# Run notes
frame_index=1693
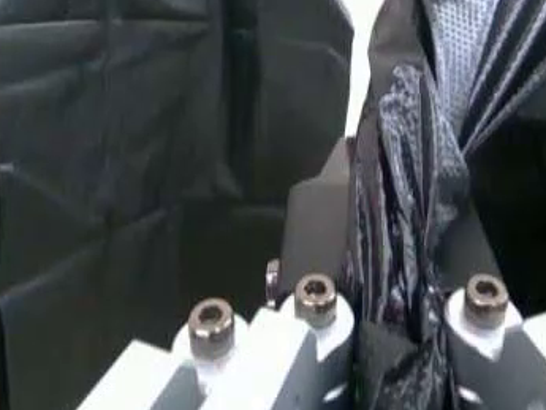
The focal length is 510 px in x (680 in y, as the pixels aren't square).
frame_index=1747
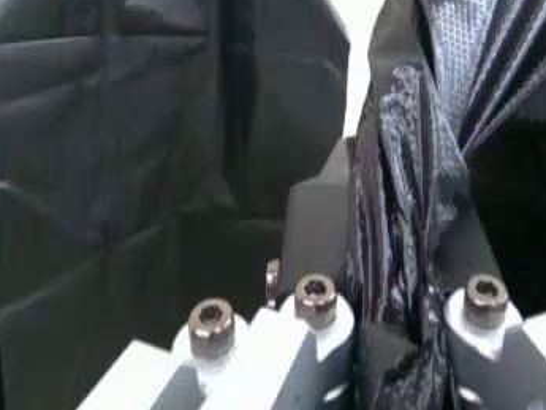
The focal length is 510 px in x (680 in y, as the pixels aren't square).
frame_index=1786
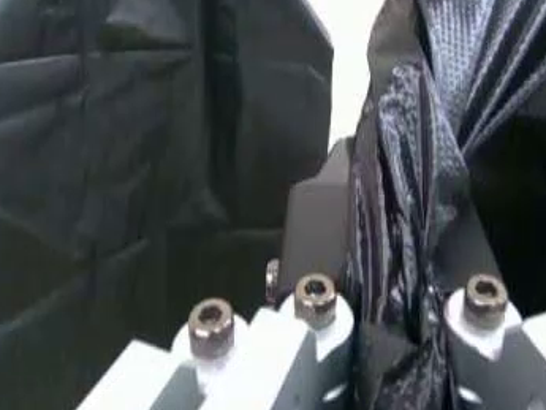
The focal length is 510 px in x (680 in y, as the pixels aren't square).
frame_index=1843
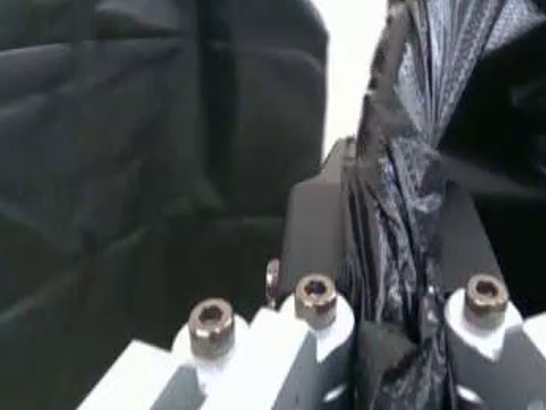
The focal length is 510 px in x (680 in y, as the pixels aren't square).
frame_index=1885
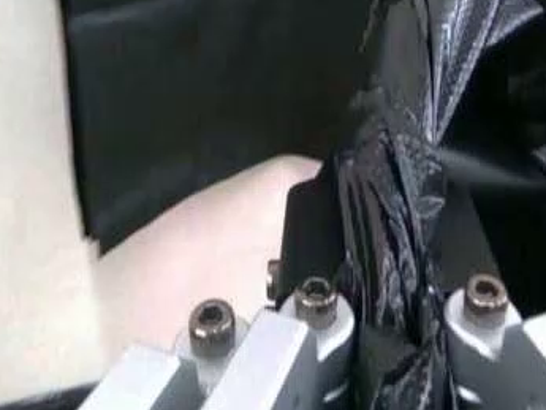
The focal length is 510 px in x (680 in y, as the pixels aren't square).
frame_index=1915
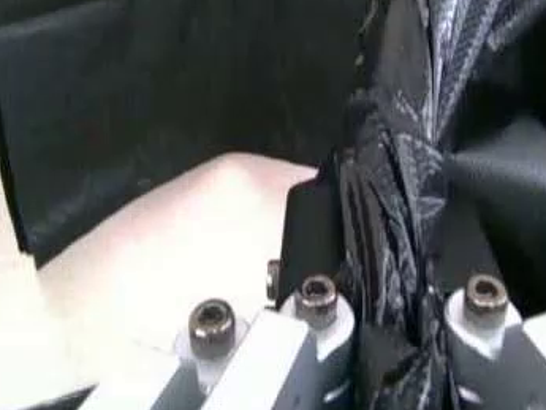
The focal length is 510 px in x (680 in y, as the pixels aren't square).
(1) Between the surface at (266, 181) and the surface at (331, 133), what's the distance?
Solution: Roughly 71mm.
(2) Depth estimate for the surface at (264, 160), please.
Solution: Somewhere near 442mm.
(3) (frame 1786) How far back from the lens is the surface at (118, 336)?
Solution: Looks like 412mm.
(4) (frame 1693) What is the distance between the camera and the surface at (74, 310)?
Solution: Estimated at 379mm.
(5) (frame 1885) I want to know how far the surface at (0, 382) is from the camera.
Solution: Close to 424mm.
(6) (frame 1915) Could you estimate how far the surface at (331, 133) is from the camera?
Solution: 414mm.
